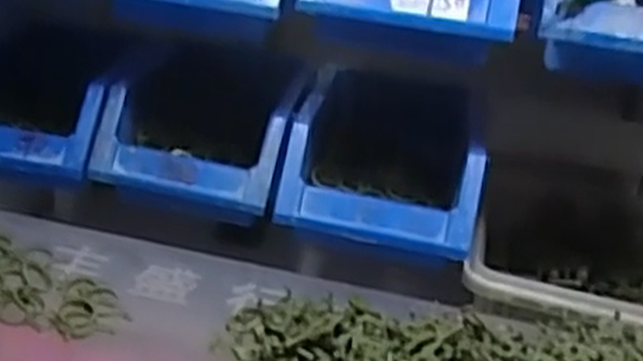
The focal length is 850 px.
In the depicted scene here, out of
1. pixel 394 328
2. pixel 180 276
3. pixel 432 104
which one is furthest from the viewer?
pixel 432 104

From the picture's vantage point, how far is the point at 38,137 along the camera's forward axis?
1.814 feet

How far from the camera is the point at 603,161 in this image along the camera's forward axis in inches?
26.18

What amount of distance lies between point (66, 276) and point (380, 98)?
0.276m

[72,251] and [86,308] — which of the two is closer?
[86,308]

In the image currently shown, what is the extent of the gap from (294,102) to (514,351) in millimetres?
228

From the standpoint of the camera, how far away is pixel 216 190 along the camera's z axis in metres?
0.541

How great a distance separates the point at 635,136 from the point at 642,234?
0.239 feet

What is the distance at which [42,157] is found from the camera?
547 millimetres

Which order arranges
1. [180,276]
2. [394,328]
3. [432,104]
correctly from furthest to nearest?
1. [432,104]
2. [180,276]
3. [394,328]

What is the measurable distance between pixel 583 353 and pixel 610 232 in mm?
253

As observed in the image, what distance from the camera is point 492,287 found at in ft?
1.731

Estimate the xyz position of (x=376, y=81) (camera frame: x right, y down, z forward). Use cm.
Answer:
(4.0, -7.4, 64.5)

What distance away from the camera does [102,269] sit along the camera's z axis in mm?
497

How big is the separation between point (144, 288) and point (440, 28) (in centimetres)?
22.2

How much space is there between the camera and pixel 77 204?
30.24 inches

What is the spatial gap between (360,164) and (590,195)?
0.180m

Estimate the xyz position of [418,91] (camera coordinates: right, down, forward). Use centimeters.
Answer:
(7.1, -6.6, 64.6)

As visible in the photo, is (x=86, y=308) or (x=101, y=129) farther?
(x=101, y=129)

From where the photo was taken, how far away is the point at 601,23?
471mm

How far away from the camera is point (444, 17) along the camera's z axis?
19.04 inches

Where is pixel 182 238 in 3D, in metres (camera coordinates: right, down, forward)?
(-0.130, 0.055, 0.792)
